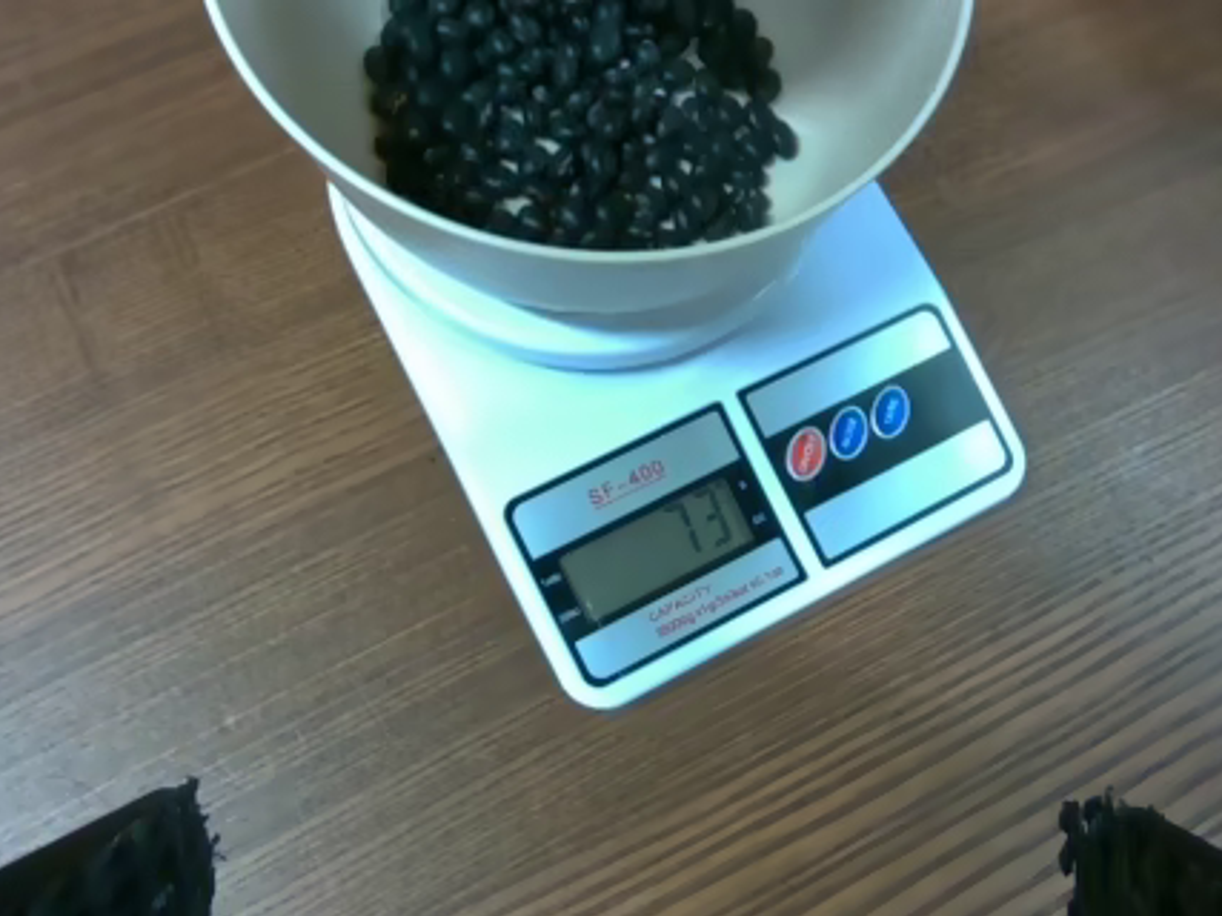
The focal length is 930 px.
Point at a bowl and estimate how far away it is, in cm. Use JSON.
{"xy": [868, 52], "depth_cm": 23.9}
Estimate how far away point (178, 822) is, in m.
0.089
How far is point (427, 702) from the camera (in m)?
0.256
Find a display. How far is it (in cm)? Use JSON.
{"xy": [656, 548], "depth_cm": 25.2}
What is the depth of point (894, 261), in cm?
27.5
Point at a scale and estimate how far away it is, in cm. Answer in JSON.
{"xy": [714, 482], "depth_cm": 25.7}
